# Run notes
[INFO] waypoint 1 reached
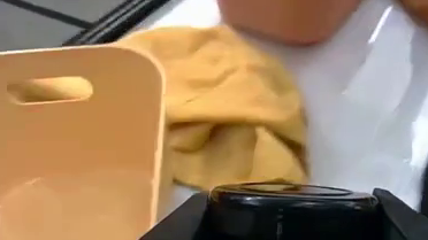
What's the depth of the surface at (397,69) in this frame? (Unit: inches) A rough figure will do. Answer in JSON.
{"value_in": 16}
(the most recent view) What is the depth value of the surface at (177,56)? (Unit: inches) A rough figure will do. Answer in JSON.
{"value_in": 16}
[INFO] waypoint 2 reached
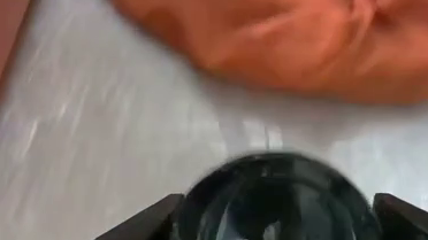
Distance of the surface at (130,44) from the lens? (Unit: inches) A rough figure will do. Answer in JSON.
{"value_in": 9}
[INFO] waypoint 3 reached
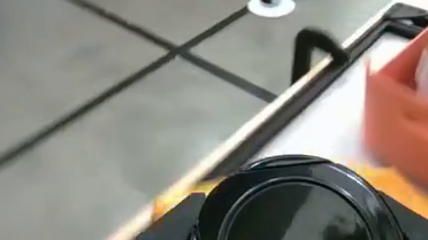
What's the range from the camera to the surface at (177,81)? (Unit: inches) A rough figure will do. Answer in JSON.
{"value_in": 78}
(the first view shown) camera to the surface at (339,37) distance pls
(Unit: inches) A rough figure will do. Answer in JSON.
{"value_in": 18}
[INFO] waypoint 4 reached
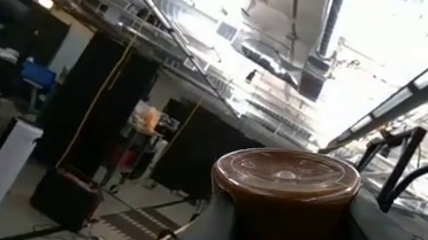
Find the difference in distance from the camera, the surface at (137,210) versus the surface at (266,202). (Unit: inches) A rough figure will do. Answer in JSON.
{"value_in": 179}
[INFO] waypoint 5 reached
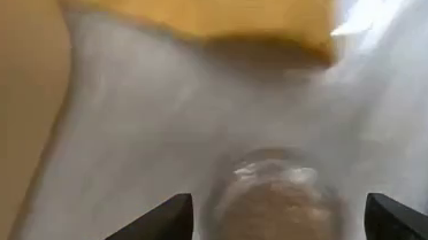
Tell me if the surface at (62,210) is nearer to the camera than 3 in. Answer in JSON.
{"value": false}
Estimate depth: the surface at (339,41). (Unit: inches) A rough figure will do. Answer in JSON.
{"value_in": 6}
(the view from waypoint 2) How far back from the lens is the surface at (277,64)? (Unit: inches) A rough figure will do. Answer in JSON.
{"value_in": 7}
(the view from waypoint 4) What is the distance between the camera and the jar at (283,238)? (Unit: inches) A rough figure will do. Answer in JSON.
{"value_in": 3}
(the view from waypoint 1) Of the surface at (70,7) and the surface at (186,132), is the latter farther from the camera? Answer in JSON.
{"value": false}
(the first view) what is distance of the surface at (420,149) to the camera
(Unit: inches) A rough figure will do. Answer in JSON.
{"value_in": 13}
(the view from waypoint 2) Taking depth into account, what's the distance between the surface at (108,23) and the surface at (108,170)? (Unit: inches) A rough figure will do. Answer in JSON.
{"value_in": 4}
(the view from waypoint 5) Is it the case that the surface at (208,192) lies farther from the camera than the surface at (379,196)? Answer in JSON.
{"value": true}
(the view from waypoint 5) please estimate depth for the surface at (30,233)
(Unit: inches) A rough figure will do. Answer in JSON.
{"value_in": 6}
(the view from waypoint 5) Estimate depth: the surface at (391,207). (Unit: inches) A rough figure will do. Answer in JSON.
{"value_in": 3}
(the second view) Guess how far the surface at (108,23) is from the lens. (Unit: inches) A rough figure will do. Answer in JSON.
{"value_in": 10}
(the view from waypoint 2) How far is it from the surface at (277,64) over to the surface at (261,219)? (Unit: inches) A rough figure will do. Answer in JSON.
{"value_in": 5}
